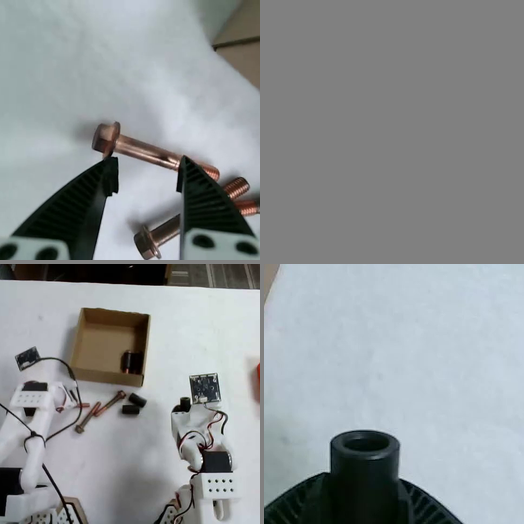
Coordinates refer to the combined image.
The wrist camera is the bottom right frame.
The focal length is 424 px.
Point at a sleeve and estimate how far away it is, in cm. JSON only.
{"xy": [365, 476], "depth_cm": 12.0}
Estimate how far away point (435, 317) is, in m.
0.233
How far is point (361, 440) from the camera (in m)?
0.134
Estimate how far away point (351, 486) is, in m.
0.121
